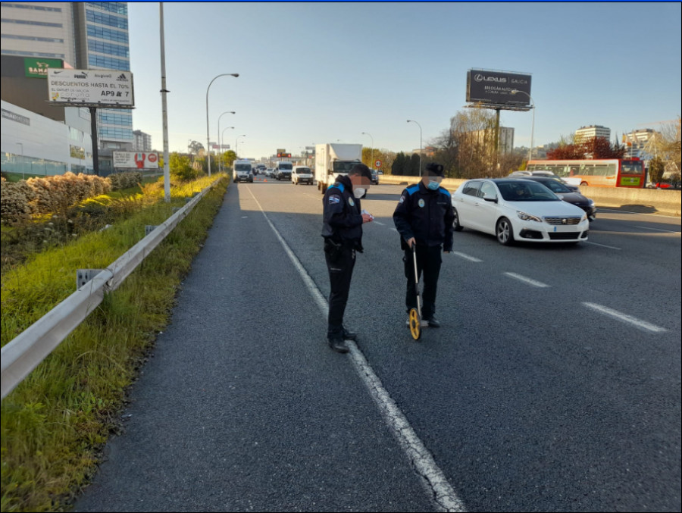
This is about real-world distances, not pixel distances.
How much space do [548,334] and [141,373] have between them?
4088 mm

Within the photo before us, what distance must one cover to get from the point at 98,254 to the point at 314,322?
4.01m

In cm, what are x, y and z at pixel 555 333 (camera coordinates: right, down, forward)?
(230, 83, 541)

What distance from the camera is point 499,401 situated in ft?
12.5

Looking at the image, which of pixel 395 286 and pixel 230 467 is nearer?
pixel 230 467

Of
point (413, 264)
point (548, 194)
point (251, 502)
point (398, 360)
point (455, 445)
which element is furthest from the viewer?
point (548, 194)

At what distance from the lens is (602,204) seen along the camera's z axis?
90.1 feet

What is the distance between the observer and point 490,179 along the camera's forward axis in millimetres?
13047

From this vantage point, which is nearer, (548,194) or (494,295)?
(494,295)

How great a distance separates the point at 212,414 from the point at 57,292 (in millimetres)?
3372

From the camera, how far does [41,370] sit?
373cm

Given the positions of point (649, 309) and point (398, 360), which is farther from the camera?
point (649, 309)

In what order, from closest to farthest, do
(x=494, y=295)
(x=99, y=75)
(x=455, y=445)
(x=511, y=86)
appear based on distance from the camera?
(x=455, y=445)
(x=494, y=295)
(x=99, y=75)
(x=511, y=86)

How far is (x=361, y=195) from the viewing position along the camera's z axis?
494 centimetres

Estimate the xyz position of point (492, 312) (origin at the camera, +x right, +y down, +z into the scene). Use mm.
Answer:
(1896, 700, 6273)

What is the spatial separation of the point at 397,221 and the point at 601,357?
2428 mm

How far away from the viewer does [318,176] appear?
114ft

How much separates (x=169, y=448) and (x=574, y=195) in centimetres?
1586

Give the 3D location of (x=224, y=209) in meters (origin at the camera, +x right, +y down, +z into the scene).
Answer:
(-5.24, -2.12, 22.66)

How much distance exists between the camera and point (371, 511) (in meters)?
2.61

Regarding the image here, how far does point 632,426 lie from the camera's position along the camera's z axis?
10.9 feet

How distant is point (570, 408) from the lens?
3662mm

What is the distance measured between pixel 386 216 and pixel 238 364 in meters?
15.2
